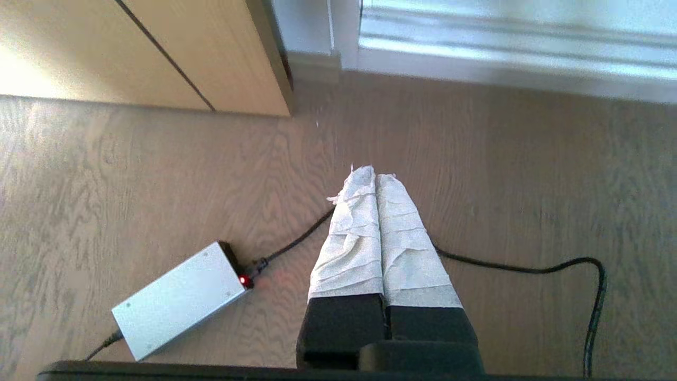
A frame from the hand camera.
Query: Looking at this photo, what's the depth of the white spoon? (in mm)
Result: no white spoon in this image
Query: Locate a silver power adapter with one point.
Result: (x=177, y=299)
Query: If you measured straight from the spot at pixel (x=542, y=198) to the spot at pixel (x=556, y=169) with a ruler, what would you get? (in mm)
Result: 69 mm
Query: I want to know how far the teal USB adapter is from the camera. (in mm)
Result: not in frame
